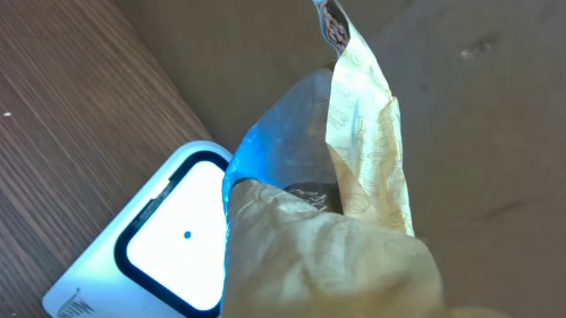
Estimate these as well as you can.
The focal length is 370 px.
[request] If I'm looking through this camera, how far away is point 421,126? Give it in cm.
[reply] approximately 23.9 cm
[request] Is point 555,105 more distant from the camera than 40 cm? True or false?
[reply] false
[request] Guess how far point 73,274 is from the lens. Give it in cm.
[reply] approximately 18.8 cm
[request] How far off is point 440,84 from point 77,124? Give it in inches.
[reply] approximately 10.2 in
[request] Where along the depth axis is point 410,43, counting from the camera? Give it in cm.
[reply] approximately 22.4 cm
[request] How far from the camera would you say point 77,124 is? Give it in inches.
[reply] approximately 11.1 in
